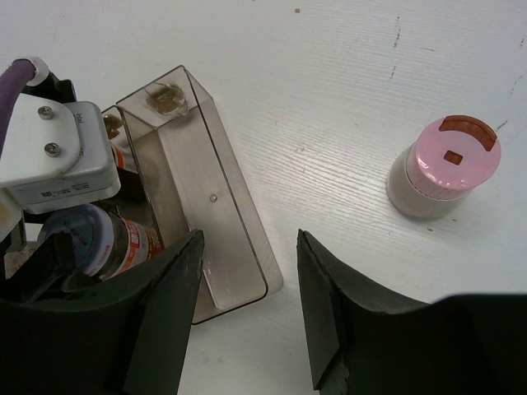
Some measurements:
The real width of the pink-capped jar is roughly 1.7 inches.
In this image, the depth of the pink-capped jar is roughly 7.5 inches.
